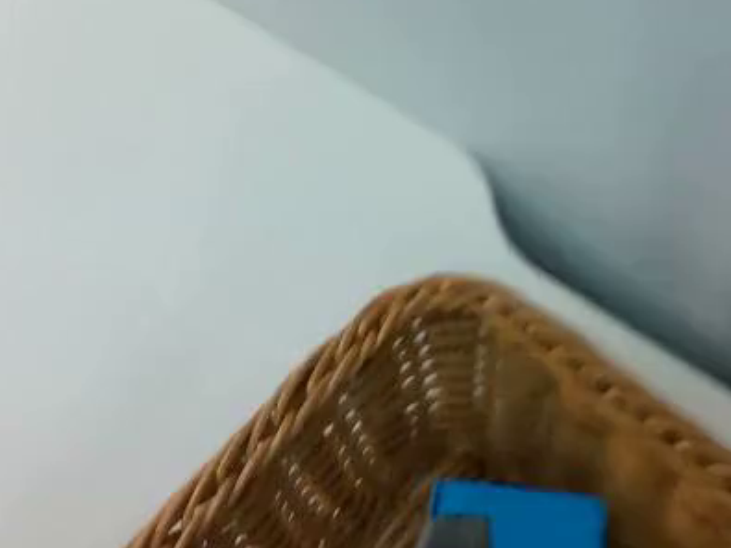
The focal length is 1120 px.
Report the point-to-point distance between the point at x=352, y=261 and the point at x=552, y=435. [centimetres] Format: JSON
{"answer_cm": 11.8}

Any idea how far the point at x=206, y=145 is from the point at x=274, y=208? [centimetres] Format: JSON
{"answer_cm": 4.3}

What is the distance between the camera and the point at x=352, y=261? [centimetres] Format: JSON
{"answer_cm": 43.9}

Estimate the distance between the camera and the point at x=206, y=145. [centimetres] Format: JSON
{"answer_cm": 47.2}

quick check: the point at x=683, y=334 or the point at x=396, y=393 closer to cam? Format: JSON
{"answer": "point at x=396, y=393"}

